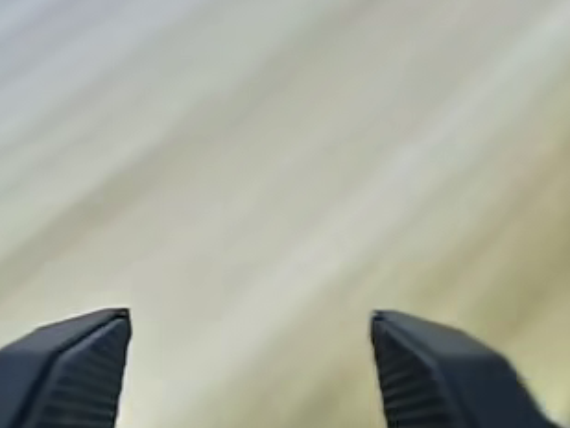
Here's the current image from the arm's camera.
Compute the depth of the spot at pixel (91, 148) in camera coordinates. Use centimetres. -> 34.0 centimetres.
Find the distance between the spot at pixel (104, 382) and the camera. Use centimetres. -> Around 8.5 centimetres.
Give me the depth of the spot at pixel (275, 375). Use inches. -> The camera is 7.6 inches from the spot at pixel (275, 375).
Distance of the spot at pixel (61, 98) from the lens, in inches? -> About 15.6 inches.
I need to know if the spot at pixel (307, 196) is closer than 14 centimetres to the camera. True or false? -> false
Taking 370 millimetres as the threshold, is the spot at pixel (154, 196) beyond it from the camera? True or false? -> false
